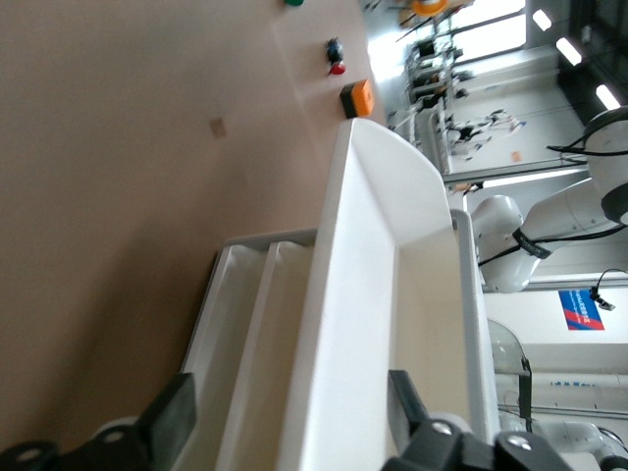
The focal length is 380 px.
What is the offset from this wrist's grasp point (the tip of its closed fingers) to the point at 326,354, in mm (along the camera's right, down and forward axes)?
(15, 0, 42)

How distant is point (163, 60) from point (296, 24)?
45.4cm

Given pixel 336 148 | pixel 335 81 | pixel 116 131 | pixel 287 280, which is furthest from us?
pixel 335 81

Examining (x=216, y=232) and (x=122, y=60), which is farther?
(x=216, y=232)

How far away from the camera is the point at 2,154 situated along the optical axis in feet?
0.855

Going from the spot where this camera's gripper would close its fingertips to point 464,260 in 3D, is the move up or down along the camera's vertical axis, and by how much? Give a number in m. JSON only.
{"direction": "up", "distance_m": 0.044}

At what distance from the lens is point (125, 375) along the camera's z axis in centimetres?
33.0

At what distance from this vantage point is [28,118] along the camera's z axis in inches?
10.99

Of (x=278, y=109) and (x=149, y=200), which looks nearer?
(x=149, y=200)

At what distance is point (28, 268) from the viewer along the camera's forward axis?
0.268 meters

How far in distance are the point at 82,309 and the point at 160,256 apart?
0.093 meters

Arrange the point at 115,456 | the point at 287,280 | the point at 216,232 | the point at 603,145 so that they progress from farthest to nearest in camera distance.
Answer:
the point at 603,145, the point at 216,232, the point at 287,280, the point at 115,456

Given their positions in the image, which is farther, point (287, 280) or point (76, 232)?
point (287, 280)

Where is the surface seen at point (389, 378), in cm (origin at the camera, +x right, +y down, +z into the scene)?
(2.8, 5.4, 14.7)

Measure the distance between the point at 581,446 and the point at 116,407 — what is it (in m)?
1.603

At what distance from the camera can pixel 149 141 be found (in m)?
0.383

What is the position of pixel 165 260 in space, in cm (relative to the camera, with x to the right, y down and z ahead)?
(-15.4, 2.1, 38.5)

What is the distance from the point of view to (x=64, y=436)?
0.915 ft

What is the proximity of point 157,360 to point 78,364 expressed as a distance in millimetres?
79

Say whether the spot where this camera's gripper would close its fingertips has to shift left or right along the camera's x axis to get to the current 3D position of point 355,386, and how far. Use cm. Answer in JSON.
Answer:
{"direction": "right", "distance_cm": 3.5}

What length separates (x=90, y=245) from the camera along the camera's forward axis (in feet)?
1.029

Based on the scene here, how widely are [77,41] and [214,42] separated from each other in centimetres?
21.6

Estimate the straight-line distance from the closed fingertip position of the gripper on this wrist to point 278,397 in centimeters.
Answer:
21.4

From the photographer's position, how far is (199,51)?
18.56 inches

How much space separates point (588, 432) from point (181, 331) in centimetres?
156.9

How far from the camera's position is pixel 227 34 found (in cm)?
53.1

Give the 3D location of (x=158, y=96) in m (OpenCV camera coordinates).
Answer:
(-0.168, -0.152, 0.401)
